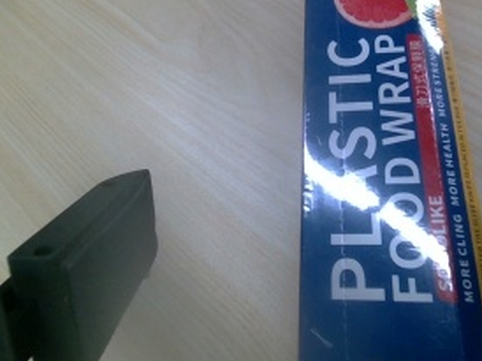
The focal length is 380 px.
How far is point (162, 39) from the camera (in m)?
0.201
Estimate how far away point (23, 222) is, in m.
0.166
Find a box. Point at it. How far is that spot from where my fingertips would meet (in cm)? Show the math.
Where the fingertips would meet: at (316, 191), depth: about 11.2 cm
Box: at (400, 316), depth: about 9.4 cm
Ahead = object depth - fingertip depth = 9.4 - 11.2 = -1.8 cm
Right of the fingertips: about 1.9 cm
Down from the fingertips: about 3.0 cm
Distance = sqrt(ahead^2 + right^2 + down^2) = sqrt((-1.8)^2 + 1.9^2 + 3.0^2) = 4.0 cm
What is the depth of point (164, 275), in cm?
15.4
